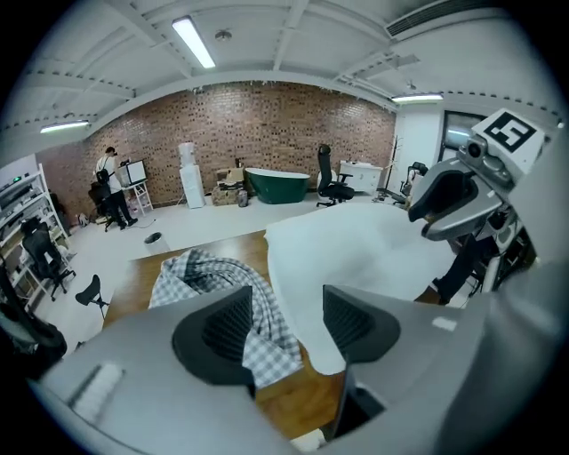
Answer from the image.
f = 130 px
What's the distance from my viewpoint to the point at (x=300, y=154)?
About 2.85 m.
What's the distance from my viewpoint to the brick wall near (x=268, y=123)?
About 2.38 m.
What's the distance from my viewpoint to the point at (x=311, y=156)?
About 2.94 m.
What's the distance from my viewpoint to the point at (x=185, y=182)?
About 2.14 m.
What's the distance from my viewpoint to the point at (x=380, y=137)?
About 3.06 m.
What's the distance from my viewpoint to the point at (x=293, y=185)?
About 2.50 m.
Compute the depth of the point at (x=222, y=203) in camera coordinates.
About 2.54 m.
